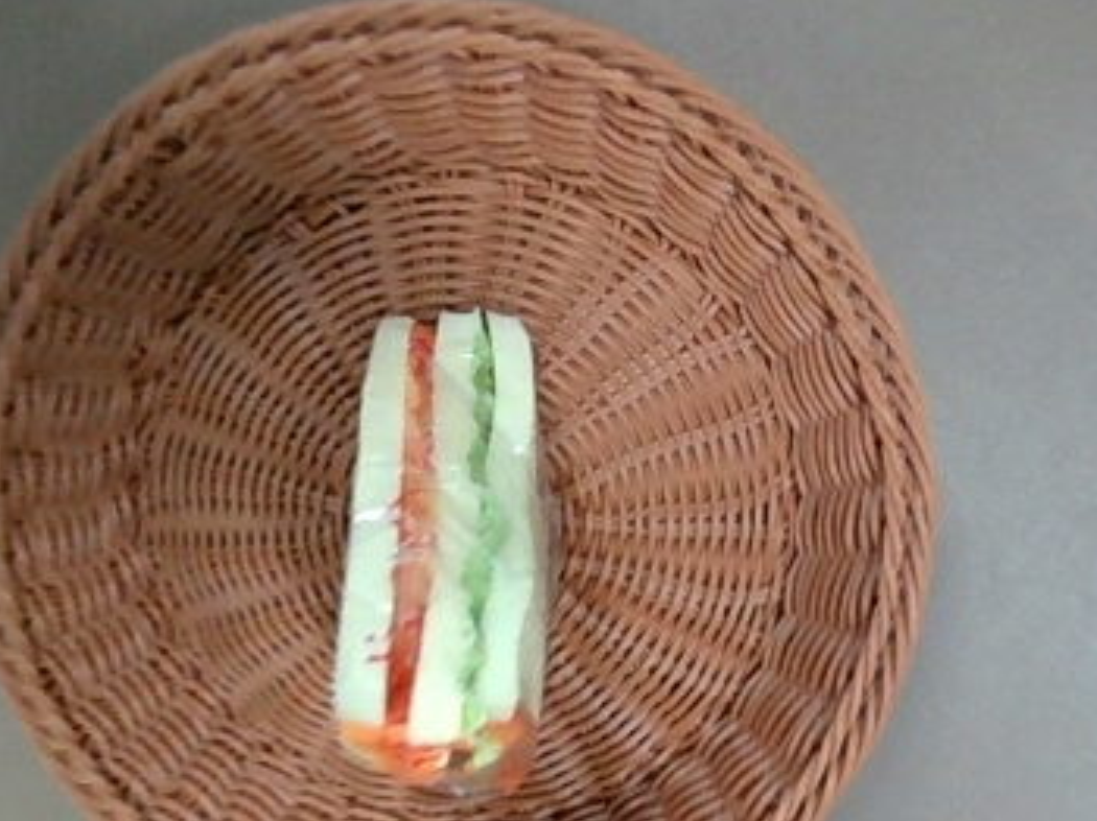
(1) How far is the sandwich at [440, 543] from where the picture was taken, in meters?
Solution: 0.307 meters.
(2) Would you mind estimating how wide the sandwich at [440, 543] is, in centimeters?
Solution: 5.0 centimeters.
